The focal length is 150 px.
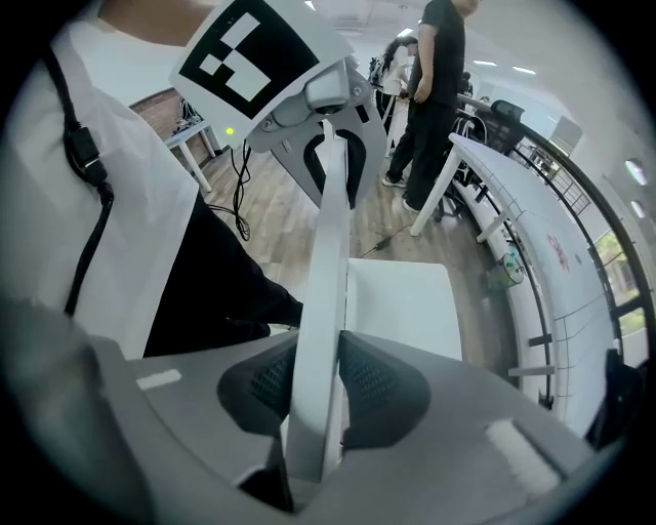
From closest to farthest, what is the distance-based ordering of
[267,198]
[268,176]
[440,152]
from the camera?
1. [440,152]
2. [267,198]
3. [268,176]

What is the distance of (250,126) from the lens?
8.1cm

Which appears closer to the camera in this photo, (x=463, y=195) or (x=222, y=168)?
(x=463, y=195)

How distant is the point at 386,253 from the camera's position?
108.7 cm

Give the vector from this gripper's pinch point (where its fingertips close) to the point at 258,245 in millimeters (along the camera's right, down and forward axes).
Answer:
(-533, -153, 1056)

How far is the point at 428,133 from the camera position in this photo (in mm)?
773

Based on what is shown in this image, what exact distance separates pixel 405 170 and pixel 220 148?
3105 mm

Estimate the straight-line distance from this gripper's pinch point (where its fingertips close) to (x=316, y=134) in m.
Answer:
0.163

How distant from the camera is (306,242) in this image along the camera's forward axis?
1.164 metres

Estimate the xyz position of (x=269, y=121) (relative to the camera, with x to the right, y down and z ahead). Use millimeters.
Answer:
(-46, -109, 96)

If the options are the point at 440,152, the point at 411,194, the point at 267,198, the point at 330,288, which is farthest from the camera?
the point at 267,198

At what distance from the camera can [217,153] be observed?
7.238 ft

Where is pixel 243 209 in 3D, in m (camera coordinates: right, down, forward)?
(-0.826, -0.479, 1.385)

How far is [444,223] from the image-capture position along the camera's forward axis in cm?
121.7

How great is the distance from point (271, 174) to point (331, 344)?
203.5cm

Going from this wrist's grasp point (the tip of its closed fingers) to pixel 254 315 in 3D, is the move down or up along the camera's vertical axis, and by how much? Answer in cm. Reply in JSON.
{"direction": "down", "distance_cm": 10.3}

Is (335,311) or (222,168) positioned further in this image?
(222,168)

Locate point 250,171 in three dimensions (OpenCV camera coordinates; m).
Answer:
(-1.009, -1.140, 1.767)

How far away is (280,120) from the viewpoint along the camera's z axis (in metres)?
0.097

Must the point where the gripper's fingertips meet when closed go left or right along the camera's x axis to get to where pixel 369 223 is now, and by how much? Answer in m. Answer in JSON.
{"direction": "right", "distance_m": 0.356}

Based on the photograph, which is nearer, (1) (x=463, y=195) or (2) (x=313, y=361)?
(2) (x=313, y=361)

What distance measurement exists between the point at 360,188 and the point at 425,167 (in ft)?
3.986

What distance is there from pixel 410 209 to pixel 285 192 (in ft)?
4.024

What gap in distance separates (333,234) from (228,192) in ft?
6.605

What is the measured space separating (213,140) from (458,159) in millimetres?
3455

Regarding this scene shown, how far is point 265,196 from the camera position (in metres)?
1.466

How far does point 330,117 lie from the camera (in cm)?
10.2
